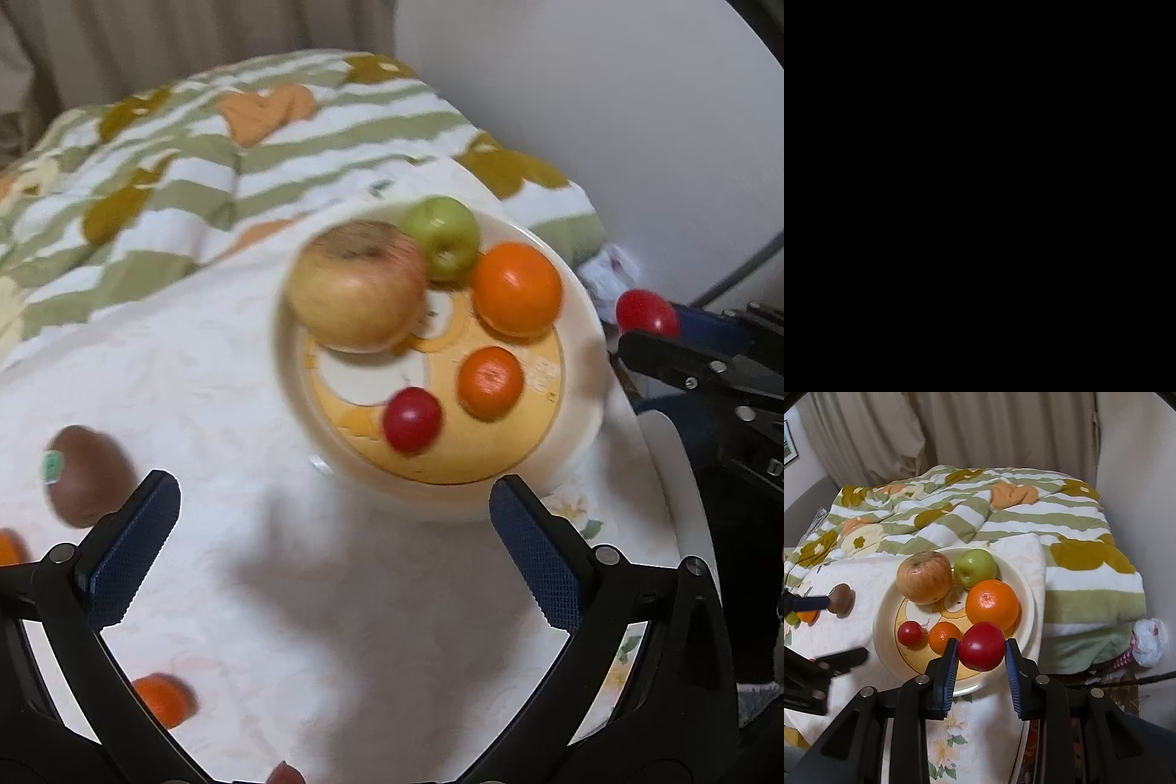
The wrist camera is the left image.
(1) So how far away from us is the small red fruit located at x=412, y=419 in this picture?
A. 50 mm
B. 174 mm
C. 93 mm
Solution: B
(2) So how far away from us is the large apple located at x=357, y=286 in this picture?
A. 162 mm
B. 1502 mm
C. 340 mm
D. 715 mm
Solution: A
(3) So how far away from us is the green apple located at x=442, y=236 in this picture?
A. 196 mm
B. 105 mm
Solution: A
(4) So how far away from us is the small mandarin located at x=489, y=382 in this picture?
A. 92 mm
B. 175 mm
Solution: B
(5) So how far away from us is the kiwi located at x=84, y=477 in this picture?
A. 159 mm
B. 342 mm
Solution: A
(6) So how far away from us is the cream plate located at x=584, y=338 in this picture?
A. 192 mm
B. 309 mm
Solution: A
